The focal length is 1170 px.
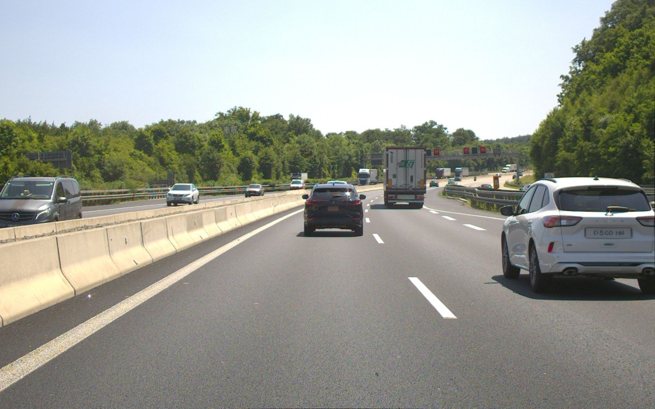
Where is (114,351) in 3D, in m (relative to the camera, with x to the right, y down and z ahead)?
(-1.92, 1.37, 10.61)

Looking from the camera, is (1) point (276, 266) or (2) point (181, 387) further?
(1) point (276, 266)

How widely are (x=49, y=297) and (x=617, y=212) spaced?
23.6 feet

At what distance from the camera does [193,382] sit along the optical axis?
9.00 metres

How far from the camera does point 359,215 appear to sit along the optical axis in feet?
112

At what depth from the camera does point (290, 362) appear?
1005 centimetres

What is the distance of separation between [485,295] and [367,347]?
569cm

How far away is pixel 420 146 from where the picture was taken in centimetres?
7441

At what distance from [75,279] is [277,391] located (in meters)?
7.67

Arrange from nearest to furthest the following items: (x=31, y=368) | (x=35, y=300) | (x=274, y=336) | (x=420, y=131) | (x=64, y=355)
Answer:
(x=31, y=368) < (x=64, y=355) < (x=274, y=336) < (x=35, y=300) < (x=420, y=131)

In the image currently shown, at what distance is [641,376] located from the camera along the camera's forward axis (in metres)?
9.51

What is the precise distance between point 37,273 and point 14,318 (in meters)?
1.72

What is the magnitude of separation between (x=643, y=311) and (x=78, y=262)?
765 centimetres

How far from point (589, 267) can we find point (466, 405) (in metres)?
6.94

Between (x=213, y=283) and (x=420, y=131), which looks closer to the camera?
(x=213, y=283)

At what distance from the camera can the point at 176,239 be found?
25929 millimetres

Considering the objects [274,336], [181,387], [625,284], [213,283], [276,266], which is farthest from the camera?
[276,266]

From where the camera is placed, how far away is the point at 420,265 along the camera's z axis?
72.7ft

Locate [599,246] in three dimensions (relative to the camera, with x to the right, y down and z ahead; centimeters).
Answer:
(345, 57, 1471)

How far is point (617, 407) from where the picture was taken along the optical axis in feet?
26.6

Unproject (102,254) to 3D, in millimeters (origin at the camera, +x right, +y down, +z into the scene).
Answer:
(-3422, 831, 17923)

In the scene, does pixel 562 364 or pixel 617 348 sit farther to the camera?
pixel 617 348

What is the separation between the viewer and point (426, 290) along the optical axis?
55.8ft
